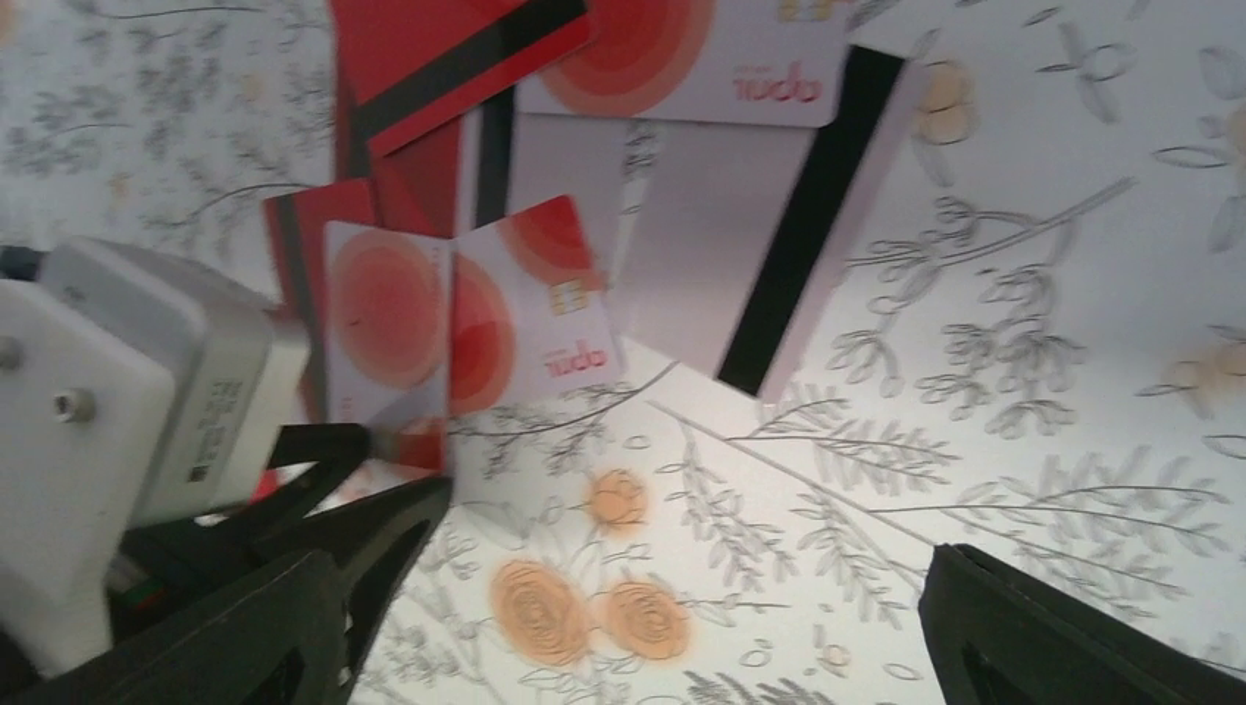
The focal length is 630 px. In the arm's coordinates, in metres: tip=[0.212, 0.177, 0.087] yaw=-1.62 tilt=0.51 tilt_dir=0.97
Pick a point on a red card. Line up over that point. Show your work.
Red card: pixel (434, 52)
Where the gripper would land: (772, 435)
Offset right in the picture ≈ -0.101 m
Offset up in the picture ≈ 0.107 m
Picture right, in the arm's axes = (cos(yaw), sin(yaw)) = (cos(-1.62), sin(-1.62)) = (-0.049, -0.999)
Picture up, in the arm's axes = (-sin(yaw), cos(yaw)) = (0.999, -0.049)
Move = offset right * picture right + offset up * picture up = -0.101 * (-0.049, -0.999) + 0.107 * (0.999, -0.049) = (0.112, 0.096) m
Goal = tip + move = (0.212, 0.177) + (0.112, 0.096) = (0.324, 0.273) m
Distance to move = sqrt(0.112^2 + 0.096^2) = 0.148 m
Lined up already (within 0.02 m)? 0.148 >= 0.02, so no
